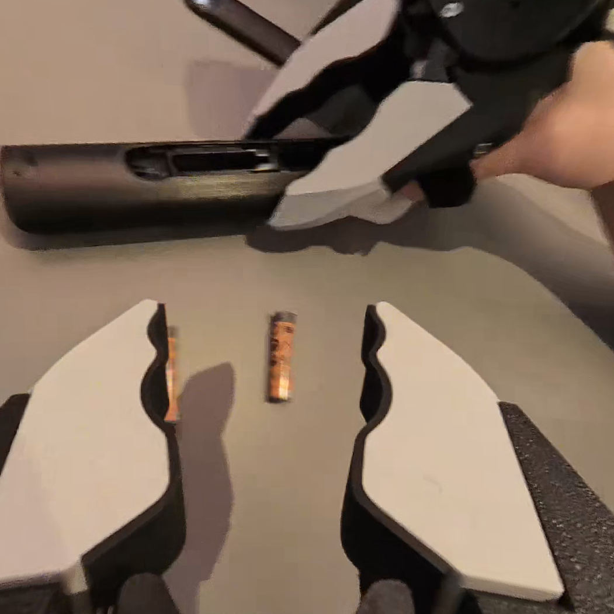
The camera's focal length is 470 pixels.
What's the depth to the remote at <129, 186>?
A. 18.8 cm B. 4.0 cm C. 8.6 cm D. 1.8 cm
A.
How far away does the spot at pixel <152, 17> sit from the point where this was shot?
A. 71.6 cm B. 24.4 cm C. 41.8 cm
B.
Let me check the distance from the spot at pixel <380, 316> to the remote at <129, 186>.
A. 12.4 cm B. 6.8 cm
A.
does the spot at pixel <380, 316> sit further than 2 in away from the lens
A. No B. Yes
B.
